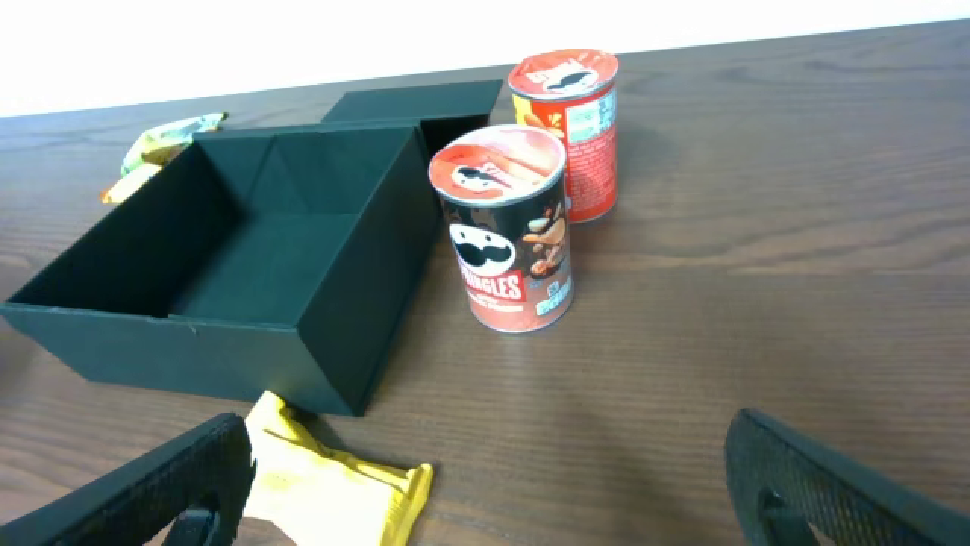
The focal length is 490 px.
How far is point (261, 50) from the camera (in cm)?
68.0
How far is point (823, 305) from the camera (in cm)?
26.9
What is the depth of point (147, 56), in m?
0.729
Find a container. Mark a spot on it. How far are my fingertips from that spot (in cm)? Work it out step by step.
Where the fingertips would meet: at (479, 451), depth ~ 9.5 cm
Container: at (496, 169), depth ~ 25.0 cm
Forward = object depth - fingertip depth = 25.0 - 9.5 = 15.5 cm
Right of the fingertips ~ 0.8 cm
Down from the fingertips ~ -8.6 cm
Total distance = sqrt(forward**2 + right**2 + down**2) = sqrt(15.5**2 + 0.8**2 + (-8.6)**2) = 17.7 cm
